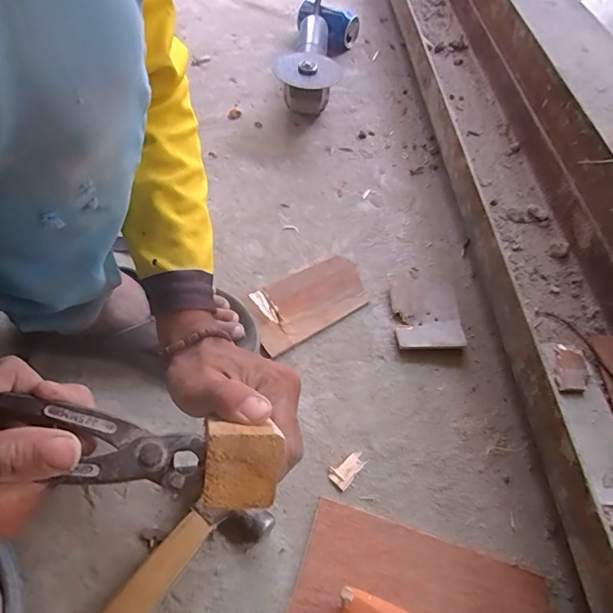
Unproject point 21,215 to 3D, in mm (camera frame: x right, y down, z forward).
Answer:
(-136, -43, 216)

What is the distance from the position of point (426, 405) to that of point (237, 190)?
39.0 cm

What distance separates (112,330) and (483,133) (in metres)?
0.572

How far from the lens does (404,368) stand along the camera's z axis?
48.9 cm

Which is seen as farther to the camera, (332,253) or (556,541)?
(332,253)

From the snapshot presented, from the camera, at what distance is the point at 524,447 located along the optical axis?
44.1 cm

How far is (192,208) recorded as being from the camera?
0.332 metres

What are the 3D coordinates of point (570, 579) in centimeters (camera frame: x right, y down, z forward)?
(22.1, 22.8, 38.0)

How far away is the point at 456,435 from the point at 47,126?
0.419m

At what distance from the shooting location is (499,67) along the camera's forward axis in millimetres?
710

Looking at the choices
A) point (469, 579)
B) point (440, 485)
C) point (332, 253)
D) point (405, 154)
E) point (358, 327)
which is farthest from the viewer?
point (405, 154)

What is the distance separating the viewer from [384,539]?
0.392 metres

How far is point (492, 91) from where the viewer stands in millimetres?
712

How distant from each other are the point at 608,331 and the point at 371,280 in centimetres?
25.4

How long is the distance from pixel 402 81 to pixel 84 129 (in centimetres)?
76.1

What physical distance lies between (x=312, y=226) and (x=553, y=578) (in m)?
0.450

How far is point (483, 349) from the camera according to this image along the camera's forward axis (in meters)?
0.509

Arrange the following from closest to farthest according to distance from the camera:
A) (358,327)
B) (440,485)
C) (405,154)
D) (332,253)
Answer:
1. (440,485)
2. (358,327)
3. (332,253)
4. (405,154)

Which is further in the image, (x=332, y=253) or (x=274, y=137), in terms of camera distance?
(x=274, y=137)

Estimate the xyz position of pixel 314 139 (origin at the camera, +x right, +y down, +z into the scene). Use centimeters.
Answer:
(1.3, -26.2, 71.5)

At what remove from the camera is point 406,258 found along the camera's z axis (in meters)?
0.576

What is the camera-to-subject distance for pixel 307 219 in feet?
2.008

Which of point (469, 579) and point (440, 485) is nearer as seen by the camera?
point (469, 579)
